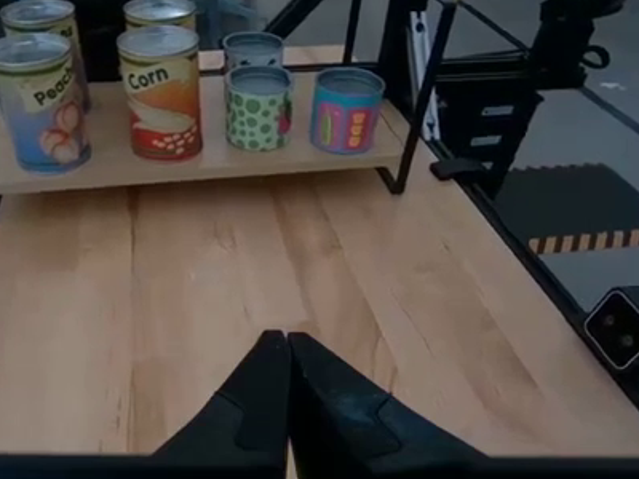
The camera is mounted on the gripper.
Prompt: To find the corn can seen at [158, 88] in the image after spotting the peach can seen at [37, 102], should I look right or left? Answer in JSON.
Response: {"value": "right"}

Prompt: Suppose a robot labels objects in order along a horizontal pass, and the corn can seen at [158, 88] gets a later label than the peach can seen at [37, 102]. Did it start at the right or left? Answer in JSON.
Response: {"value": "left"}

